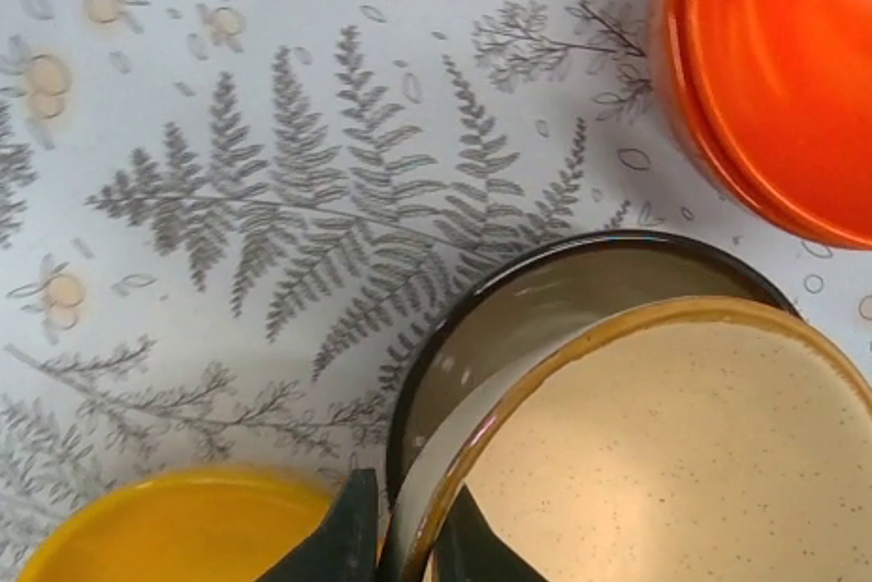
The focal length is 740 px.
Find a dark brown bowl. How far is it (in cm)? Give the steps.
Position in the image: (577, 281)
Edge pixels: (395, 407), (725, 254)
Span in pixels = √((725 − 395)² + (407 − 254)²) = 364 px
Actual span ≈ 8.6 cm
Distance from the camera = focal length × actual span / span in pixels = 740 × 8.6 / 364 = 17.5 cm
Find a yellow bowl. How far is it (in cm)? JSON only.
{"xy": [179, 541], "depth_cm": 20.9}
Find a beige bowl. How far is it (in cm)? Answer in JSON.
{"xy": [686, 460], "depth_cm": 15.4}
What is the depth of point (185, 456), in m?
0.234
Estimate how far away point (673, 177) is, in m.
0.223
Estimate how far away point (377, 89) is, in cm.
21.1
